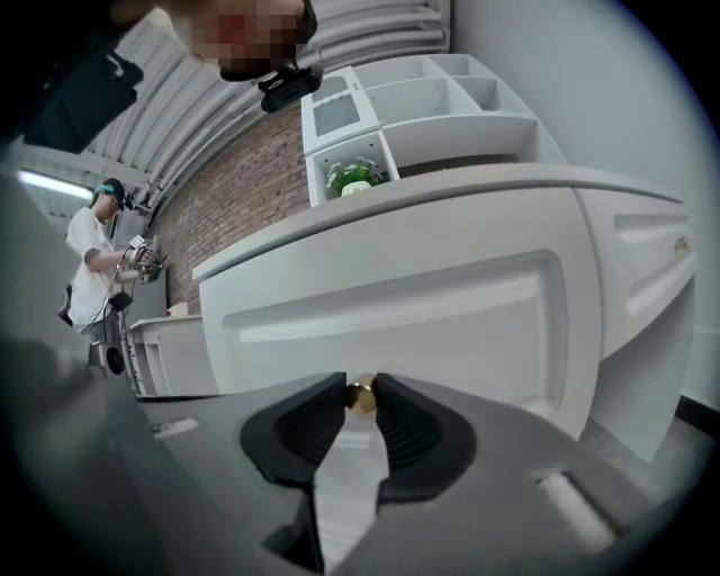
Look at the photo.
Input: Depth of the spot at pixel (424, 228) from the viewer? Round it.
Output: around 4 inches
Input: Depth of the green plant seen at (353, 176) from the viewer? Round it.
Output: around 21 inches
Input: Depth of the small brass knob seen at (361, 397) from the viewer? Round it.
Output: around 4 inches
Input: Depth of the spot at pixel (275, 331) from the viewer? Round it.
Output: around 5 inches
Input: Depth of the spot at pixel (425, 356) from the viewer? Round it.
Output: around 4 inches
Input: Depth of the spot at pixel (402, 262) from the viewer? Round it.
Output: around 4 inches
